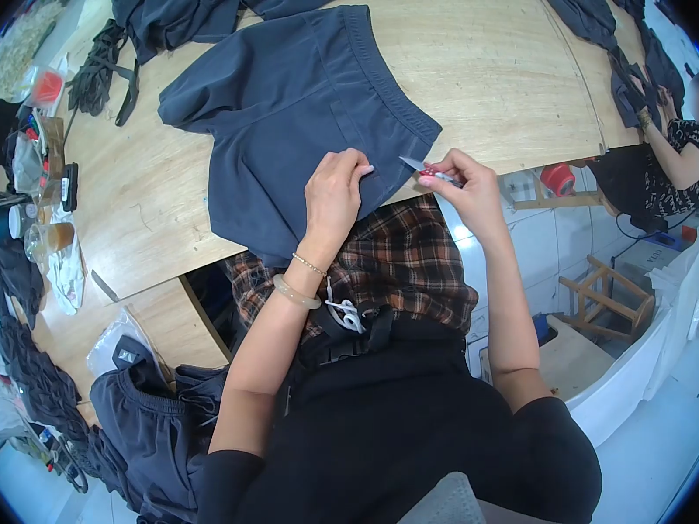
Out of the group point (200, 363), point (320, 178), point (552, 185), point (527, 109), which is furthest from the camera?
point (552, 185)

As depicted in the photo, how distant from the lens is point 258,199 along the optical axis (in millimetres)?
355

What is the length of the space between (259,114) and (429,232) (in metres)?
0.314

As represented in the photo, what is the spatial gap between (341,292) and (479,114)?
369 mm

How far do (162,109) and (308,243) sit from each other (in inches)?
11.80

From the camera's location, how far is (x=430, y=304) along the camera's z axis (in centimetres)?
38.2

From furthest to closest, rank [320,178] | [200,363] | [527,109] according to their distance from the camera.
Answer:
1. [200,363]
2. [527,109]
3. [320,178]

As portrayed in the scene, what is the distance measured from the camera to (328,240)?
31.6 cm

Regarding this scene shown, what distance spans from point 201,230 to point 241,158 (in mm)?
131

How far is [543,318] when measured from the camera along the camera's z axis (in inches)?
49.16

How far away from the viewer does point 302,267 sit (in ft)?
1.042

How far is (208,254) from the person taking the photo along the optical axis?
1.274ft

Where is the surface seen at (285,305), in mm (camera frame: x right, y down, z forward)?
(-76, 52, 312)

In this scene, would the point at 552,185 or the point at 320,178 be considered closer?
the point at 320,178

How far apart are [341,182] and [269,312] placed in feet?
0.572

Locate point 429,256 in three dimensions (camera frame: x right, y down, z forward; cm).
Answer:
(12.5, -0.9, 40.9)

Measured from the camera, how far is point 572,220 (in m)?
1.178

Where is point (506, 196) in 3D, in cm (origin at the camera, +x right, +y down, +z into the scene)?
(78.8, -32.9, 114.7)

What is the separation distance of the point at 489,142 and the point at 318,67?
0.954 ft

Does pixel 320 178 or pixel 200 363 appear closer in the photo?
pixel 320 178

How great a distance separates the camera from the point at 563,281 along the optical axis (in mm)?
1276

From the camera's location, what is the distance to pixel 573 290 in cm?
128.8

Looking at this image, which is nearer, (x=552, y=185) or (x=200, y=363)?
(x=200, y=363)
